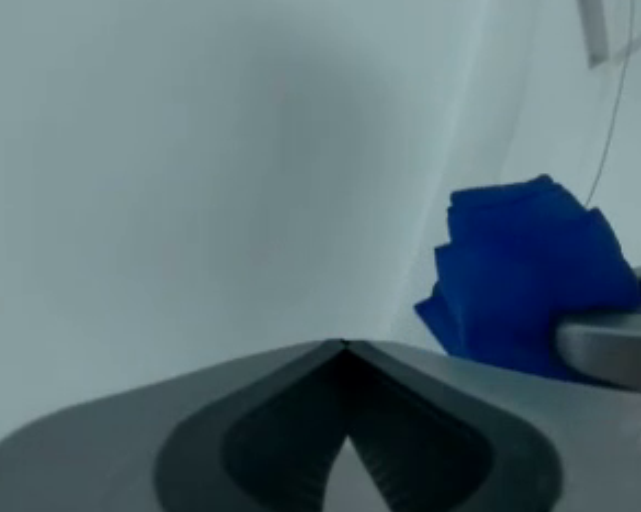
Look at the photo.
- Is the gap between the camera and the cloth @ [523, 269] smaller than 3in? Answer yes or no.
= No.
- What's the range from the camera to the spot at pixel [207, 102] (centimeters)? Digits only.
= 26.8
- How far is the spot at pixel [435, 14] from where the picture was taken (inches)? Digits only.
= 15.3
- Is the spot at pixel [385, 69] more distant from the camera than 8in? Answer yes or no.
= Yes.
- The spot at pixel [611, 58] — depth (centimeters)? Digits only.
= 69.8
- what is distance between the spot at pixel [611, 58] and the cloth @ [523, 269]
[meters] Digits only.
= 1.163
